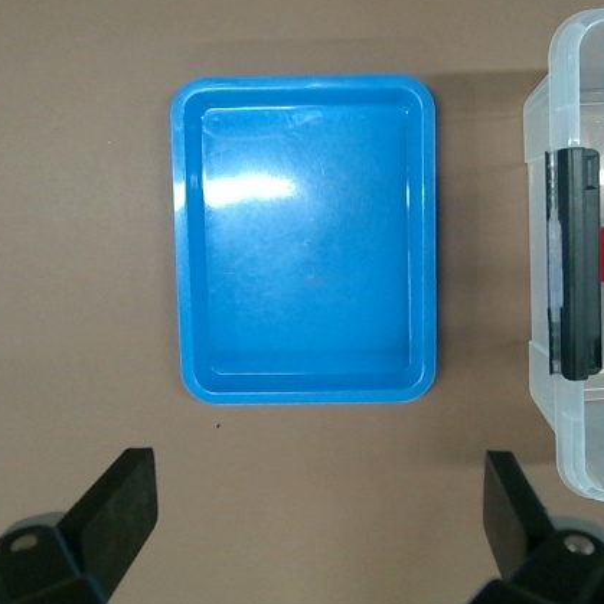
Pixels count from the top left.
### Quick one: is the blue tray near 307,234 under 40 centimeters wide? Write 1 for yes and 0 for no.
1

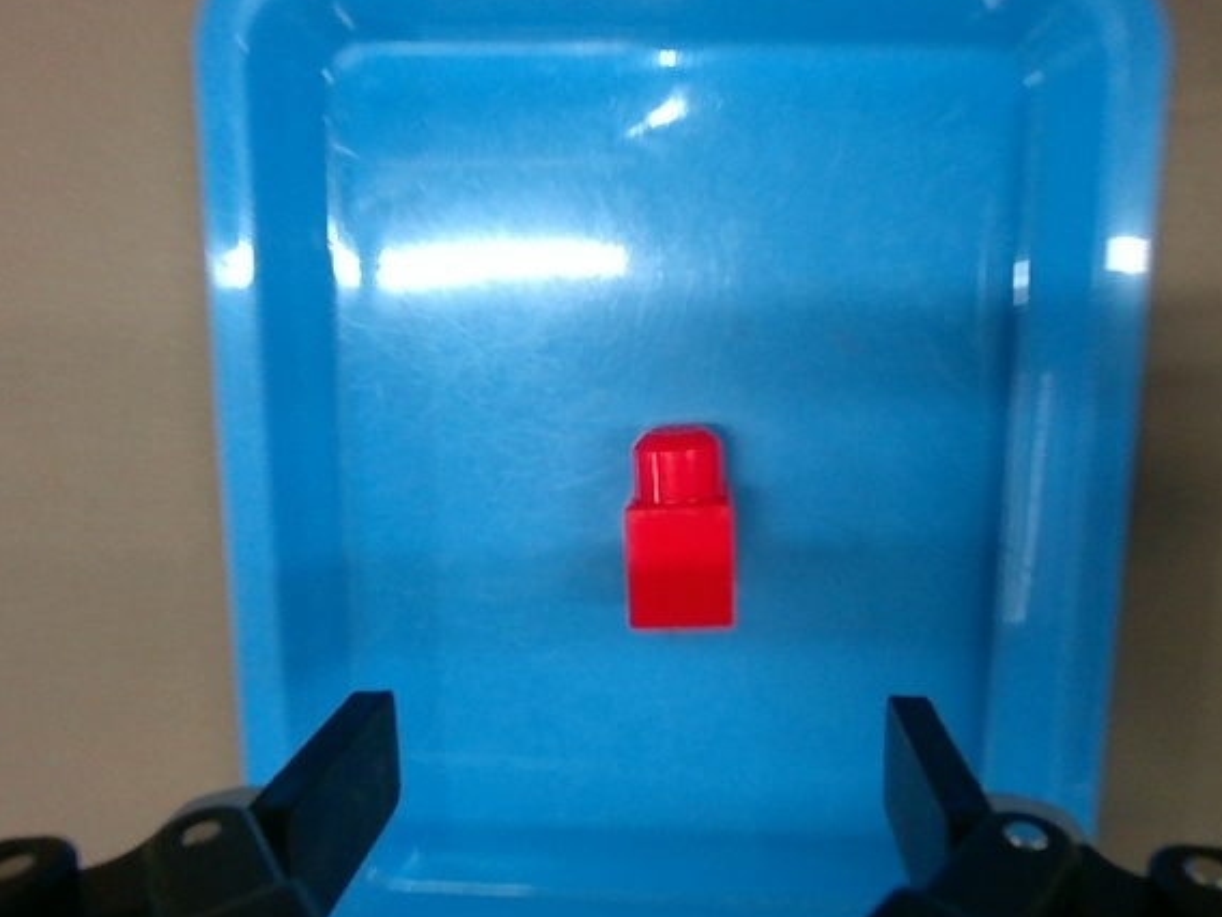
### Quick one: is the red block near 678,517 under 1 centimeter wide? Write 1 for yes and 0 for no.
0

